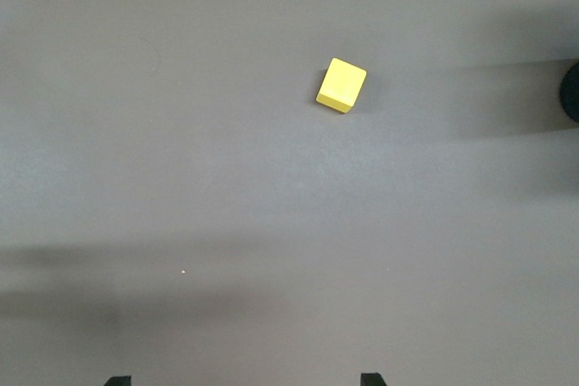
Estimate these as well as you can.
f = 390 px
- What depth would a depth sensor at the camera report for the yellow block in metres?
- About 0.516 metres.
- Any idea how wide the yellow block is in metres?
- About 0.050 metres.
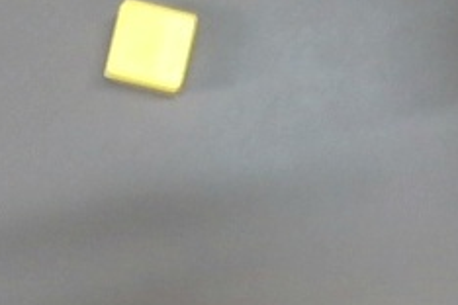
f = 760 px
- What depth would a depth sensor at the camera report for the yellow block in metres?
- About 0.497 metres.
